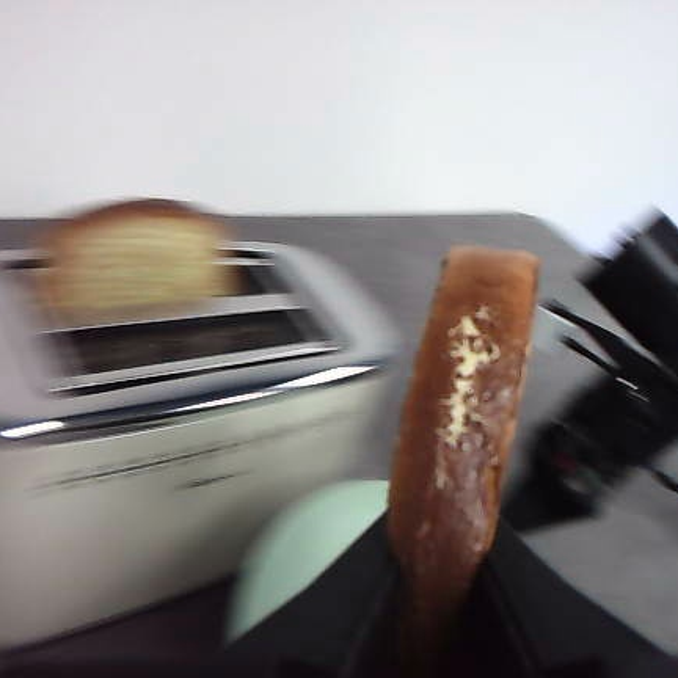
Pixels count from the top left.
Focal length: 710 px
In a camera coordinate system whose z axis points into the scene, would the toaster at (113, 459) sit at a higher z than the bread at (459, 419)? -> Yes
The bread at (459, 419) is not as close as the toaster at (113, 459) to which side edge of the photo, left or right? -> Left
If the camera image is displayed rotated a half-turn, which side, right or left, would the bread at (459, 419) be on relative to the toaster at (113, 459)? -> Left
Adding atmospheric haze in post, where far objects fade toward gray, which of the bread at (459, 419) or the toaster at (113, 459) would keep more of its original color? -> The bread
